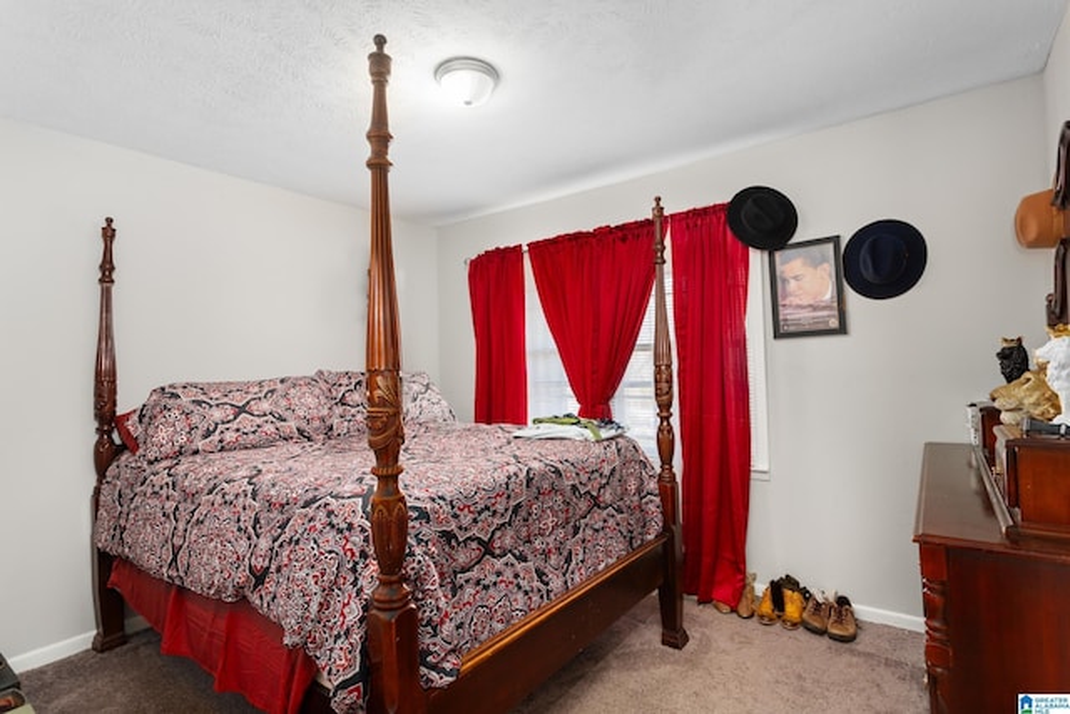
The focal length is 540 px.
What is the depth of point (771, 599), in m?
2.688
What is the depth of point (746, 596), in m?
2.776
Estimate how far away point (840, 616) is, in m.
2.499
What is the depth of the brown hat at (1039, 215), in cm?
193.8
